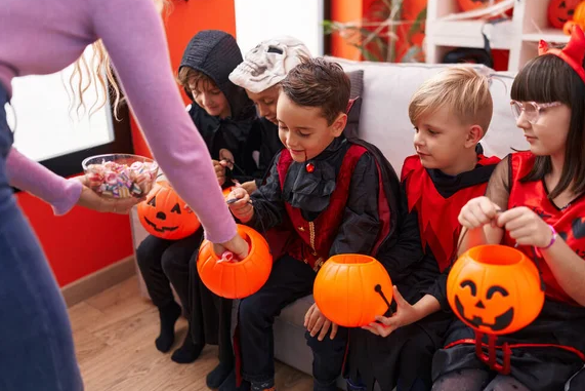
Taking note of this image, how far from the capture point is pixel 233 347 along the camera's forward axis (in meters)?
2.01

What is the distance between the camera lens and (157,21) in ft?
3.01

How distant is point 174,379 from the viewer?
2165mm

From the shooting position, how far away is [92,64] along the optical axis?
1476 mm

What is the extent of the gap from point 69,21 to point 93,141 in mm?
2042

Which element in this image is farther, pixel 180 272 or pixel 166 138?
pixel 180 272

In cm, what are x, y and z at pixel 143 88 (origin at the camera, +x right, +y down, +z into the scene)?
(-25, -18, 92)

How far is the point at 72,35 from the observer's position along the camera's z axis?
2.98 feet

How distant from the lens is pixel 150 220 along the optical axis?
2.05 metres

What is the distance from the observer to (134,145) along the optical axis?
2.93m

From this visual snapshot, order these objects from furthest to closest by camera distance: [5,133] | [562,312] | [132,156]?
1. [132,156]
2. [562,312]
3. [5,133]

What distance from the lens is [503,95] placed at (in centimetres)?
195

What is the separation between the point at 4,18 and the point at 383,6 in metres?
3.41

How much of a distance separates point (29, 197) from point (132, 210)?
49cm

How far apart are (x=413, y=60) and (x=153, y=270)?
2.39 m

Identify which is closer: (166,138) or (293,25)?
(166,138)

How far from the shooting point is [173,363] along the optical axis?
2.26 meters

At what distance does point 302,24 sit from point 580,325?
10.1ft

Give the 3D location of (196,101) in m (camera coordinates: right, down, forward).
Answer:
(-0.40, -0.40, 2.29)

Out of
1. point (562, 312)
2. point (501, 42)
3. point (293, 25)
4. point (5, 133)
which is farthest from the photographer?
point (293, 25)

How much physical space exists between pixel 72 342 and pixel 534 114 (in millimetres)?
1166

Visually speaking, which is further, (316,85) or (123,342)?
(123,342)

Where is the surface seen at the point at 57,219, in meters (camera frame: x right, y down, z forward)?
(-1.12, 0.11, 2.61)
